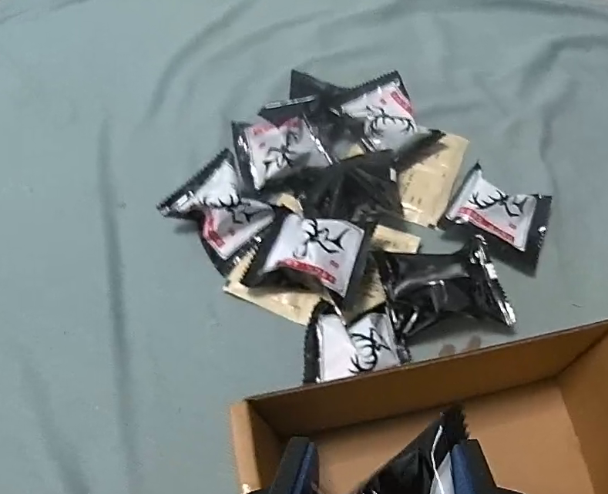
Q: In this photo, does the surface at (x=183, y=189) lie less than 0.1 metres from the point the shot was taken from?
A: no
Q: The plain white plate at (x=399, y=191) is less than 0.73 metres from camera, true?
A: I can't answer that: there isn't a plain white plate in the photo.
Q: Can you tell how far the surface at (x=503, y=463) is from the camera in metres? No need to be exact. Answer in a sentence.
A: The estimated depth of the surface at (x=503, y=463) from the camera is 0.20 metres.
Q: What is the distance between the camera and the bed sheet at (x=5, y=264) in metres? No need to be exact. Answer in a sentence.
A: The bed sheet at (x=5, y=264) is at a depth of 0.30 metres.
